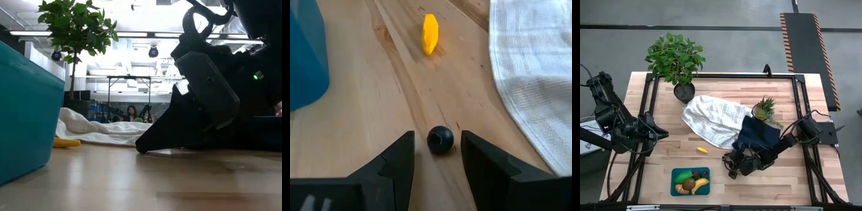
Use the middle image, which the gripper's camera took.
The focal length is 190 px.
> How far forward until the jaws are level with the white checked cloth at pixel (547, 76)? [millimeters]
Estimated 27 millimeters.
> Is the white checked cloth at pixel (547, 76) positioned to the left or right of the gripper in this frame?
It's right for the white checked cloth at pixel (547, 76).
